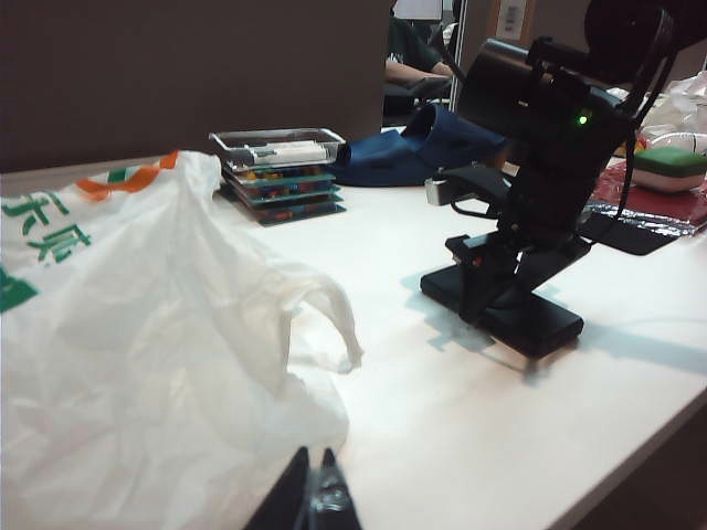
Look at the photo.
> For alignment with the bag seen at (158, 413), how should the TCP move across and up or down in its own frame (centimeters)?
9.2cm left; 10.4cm down
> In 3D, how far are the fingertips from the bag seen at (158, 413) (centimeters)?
around 18.0cm
